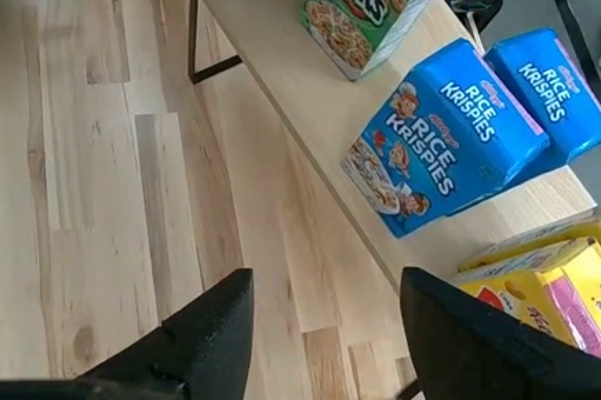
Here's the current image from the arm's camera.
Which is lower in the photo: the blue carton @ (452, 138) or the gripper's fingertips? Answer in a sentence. In the photo, the gripper's fingertips appear lower than the blue carton @ (452, 138).
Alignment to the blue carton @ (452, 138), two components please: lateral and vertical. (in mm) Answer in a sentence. The lateral and vertical move bringing the gripper in line with the blue carton @ (452, 138) is 72 millimetres to the right and 9 millimetres up.
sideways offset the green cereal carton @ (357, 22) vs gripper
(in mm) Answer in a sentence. The horizontal offset in the image from the tool tip to the green cereal carton @ (357, 22) is 35 millimetres to the right.
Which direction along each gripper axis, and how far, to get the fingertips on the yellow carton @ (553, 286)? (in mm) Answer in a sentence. The hand-frame displacement from the fingertips to the yellow carton @ (553, 286) is 110 millimetres to the right, 50 millimetres down and 85 millimetres forward.
